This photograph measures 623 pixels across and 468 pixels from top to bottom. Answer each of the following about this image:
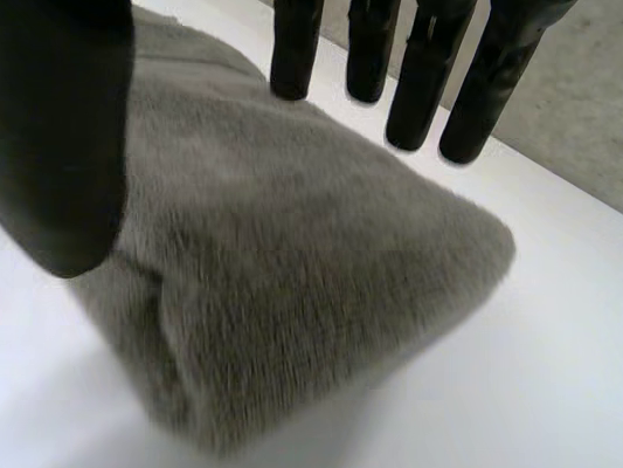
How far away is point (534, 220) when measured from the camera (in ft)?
1.516

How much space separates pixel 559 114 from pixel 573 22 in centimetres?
9.8

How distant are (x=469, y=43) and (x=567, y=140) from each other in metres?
0.167

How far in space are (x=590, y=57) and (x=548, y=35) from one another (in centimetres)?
5.2

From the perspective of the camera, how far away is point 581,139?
540 mm

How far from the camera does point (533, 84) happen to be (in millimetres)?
554

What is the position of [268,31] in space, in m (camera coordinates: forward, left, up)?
(0.650, 0.062, 0.290)

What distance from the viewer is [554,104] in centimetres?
54.6

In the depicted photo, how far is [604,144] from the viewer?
0.528 meters

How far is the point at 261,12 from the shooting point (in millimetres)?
700

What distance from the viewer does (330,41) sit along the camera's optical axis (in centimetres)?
68.3

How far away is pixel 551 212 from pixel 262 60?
1.240 feet

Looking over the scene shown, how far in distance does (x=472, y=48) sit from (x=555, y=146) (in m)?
0.157

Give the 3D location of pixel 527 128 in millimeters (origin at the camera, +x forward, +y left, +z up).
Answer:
(570, -263, 129)

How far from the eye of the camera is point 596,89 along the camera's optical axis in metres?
0.518

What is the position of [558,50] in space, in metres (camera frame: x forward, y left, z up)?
(0.529, -0.280, 0.208)

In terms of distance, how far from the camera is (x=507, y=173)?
522mm

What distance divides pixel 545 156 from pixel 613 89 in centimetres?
9.6
